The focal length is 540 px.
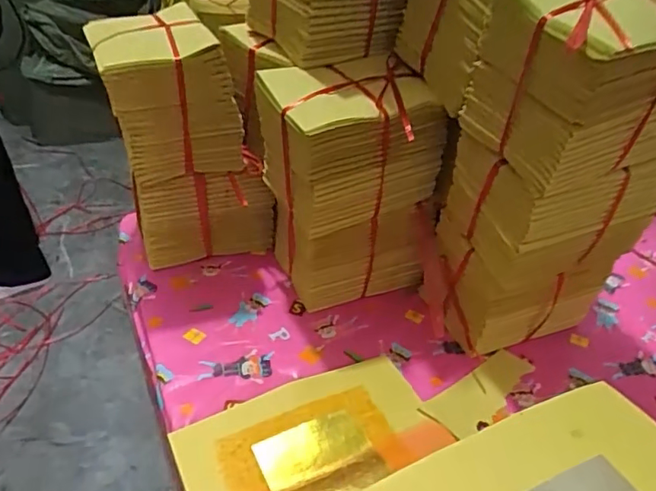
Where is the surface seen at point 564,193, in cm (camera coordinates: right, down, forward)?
(19.3, -4.3, 44.4)

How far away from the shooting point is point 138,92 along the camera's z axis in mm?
521

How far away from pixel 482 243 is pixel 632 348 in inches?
10.30

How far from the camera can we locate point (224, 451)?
472 millimetres

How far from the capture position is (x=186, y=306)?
638 millimetres

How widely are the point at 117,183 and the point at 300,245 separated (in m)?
1.764

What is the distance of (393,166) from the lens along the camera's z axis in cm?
54.9

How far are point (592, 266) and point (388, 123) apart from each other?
25.8cm

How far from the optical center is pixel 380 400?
0.530 metres

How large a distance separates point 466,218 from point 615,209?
5.29 inches

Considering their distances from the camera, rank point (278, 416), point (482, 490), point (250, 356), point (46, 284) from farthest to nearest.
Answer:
point (46, 284), point (250, 356), point (278, 416), point (482, 490)

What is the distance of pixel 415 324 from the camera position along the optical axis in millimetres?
646

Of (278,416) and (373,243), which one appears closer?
(278,416)

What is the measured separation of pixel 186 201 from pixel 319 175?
201 millimetres

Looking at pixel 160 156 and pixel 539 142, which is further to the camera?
pixel 160 156

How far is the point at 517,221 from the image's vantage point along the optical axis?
0.472 meters

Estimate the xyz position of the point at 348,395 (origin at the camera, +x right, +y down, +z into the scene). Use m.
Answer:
(0.020, 0.146, 0.528)

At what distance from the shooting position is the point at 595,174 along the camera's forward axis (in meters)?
0.445

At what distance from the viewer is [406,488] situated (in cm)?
29.7

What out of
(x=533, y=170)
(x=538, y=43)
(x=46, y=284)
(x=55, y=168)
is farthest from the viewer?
(x=55, y=168)

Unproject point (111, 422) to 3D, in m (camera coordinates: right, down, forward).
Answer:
(-0.530, 0.433, 1.333)

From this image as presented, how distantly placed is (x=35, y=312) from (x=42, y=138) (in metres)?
0.947
